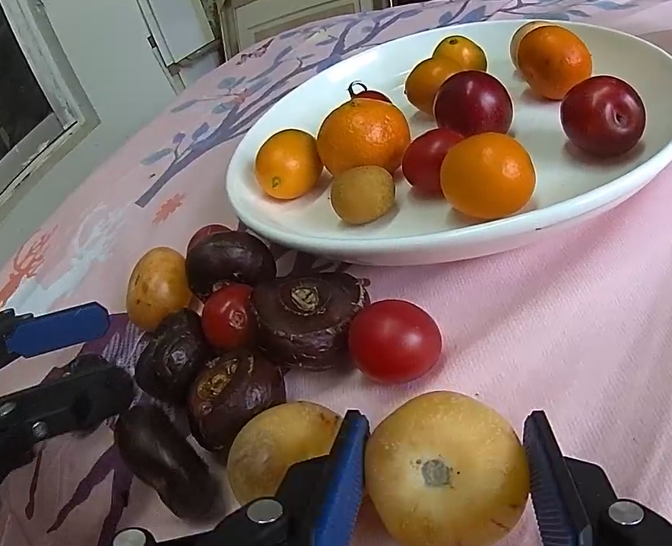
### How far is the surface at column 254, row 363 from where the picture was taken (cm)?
16.5 centimetres

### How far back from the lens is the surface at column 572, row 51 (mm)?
213 millimetres

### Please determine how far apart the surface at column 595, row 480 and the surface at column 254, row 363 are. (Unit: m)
0.120 metres

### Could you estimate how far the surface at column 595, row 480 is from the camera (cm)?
7.7 centimetres

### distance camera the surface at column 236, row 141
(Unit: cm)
38.5 centimetres

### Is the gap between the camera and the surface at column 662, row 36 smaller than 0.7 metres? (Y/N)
Y

